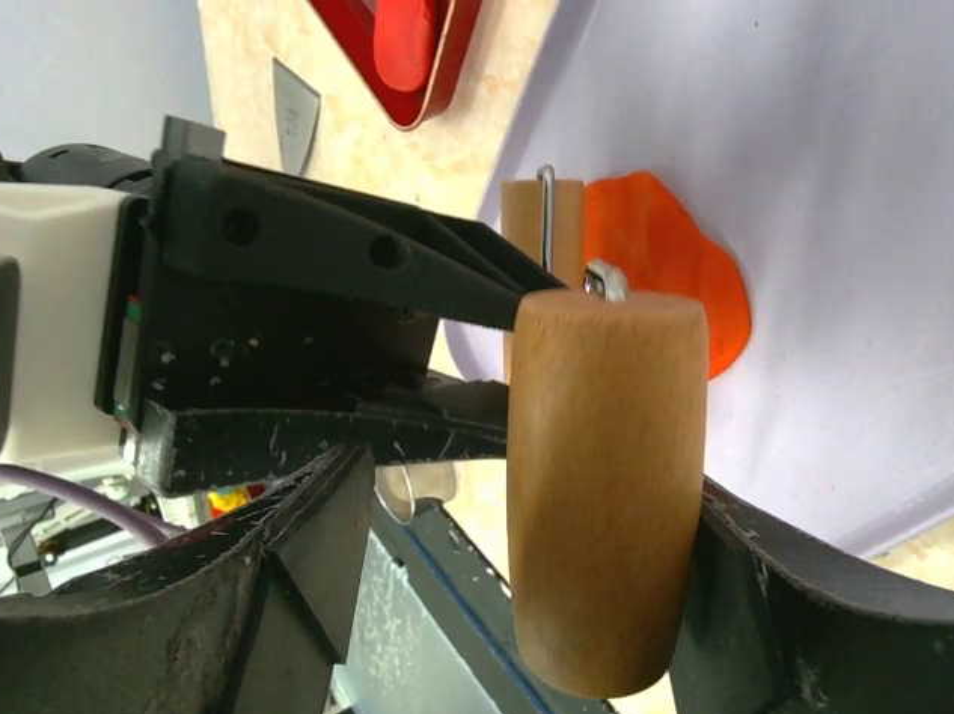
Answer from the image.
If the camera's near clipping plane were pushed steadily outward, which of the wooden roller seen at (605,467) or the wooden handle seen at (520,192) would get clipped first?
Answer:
the wooden roller
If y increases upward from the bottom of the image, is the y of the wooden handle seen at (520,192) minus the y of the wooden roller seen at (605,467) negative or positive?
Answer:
positive
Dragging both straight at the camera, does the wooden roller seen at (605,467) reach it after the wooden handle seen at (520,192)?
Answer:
no
